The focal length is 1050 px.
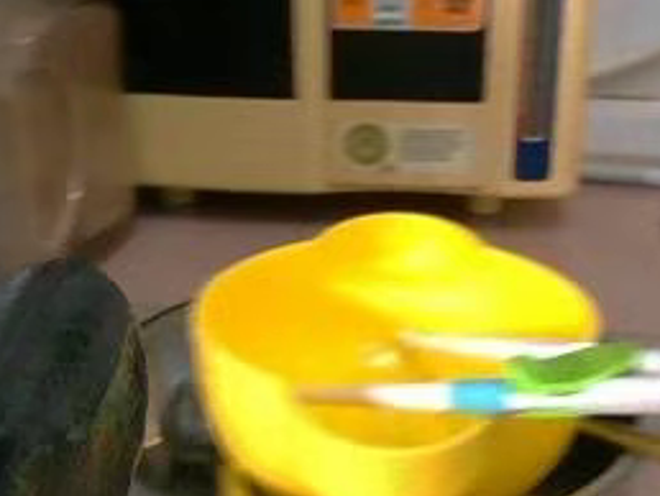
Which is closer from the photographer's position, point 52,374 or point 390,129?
point 52,374

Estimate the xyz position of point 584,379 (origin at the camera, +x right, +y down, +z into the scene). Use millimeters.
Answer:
(52, 27, 207)

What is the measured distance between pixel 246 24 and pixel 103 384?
1.316 ft

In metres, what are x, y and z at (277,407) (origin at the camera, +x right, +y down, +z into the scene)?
(-0.012, 0.037, 0.238)

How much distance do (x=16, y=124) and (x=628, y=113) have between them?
0.380 metres

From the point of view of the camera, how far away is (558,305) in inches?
11.52

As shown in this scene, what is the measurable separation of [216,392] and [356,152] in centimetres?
24.4

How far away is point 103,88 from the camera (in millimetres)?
449

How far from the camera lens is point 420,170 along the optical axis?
486mm

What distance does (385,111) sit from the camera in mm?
478

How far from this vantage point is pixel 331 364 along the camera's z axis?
0.323 metres

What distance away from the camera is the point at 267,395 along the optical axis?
24.2cm

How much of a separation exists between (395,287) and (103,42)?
186 mm

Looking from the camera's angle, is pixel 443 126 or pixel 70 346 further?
pixel 443 126

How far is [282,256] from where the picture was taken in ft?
1.047

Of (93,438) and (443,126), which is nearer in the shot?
(93,438)

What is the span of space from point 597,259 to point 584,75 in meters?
0.085

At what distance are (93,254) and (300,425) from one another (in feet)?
0.847

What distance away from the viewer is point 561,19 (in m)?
0.462

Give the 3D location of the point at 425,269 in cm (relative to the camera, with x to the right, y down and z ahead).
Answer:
(3.1, 0.7, 33.6)

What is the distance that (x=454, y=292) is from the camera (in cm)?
32.9
